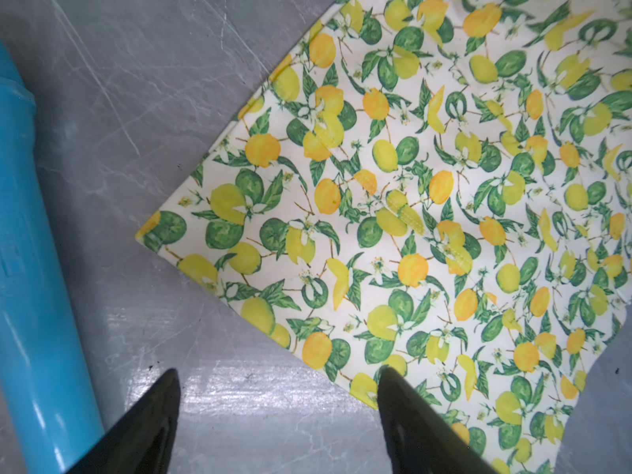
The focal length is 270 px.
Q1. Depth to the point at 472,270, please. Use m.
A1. 0.213

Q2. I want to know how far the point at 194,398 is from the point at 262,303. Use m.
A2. 0.071

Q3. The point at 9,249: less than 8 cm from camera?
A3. nope

